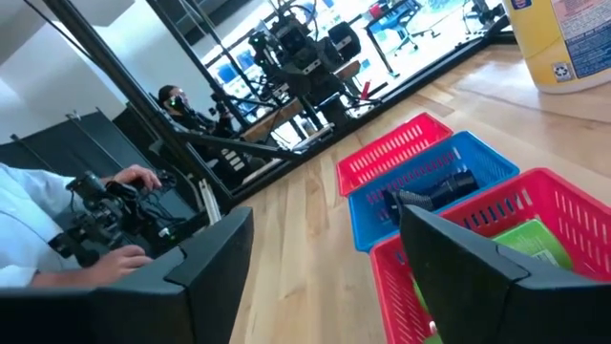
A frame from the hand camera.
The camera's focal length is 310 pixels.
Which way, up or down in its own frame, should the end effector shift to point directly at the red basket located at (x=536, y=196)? Move down.
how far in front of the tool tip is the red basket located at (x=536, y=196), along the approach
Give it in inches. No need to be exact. That'd be 5 inches.
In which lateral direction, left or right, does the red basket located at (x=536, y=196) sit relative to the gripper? Should be right.
